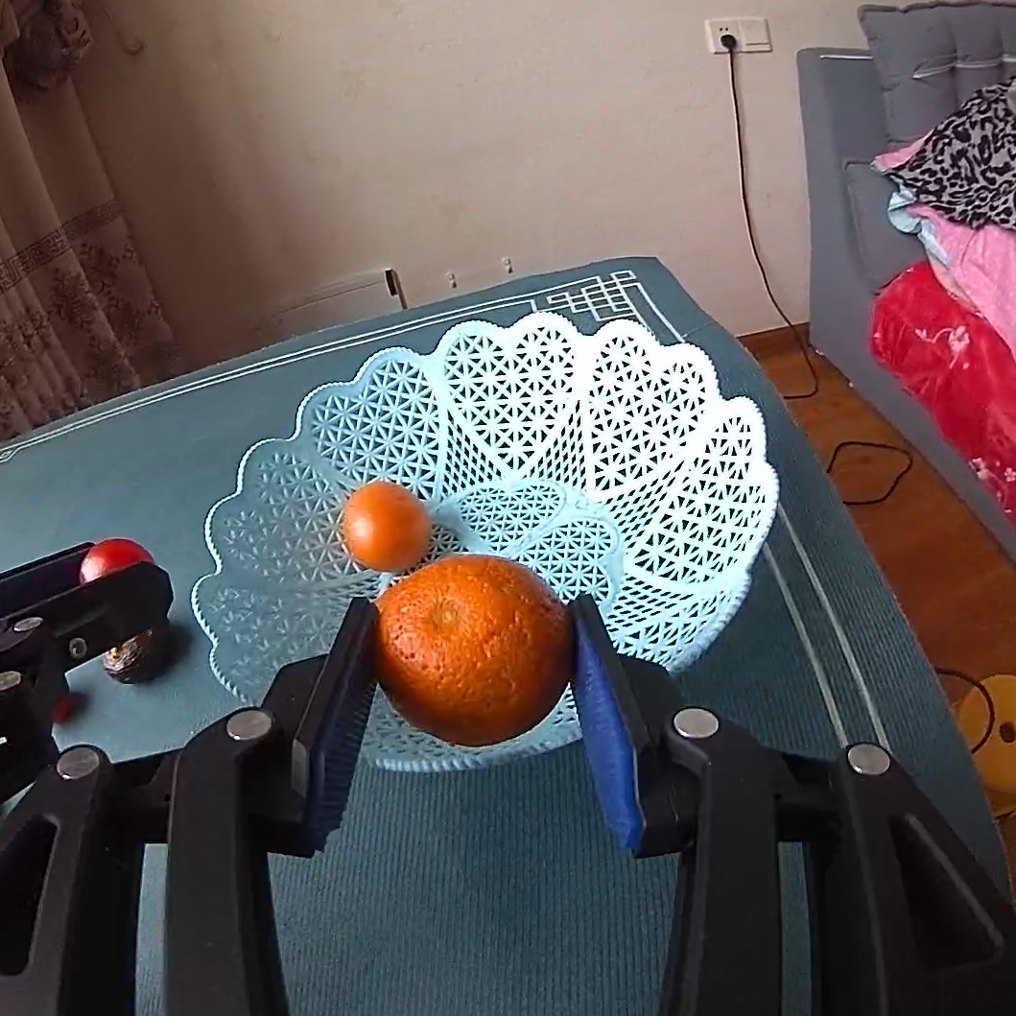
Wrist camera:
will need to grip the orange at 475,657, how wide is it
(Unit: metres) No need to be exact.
0.04 m
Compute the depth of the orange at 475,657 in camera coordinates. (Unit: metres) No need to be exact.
0.10 m
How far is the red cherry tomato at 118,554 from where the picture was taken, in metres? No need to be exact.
0.15 m
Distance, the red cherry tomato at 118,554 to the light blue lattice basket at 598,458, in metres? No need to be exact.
0.20 m
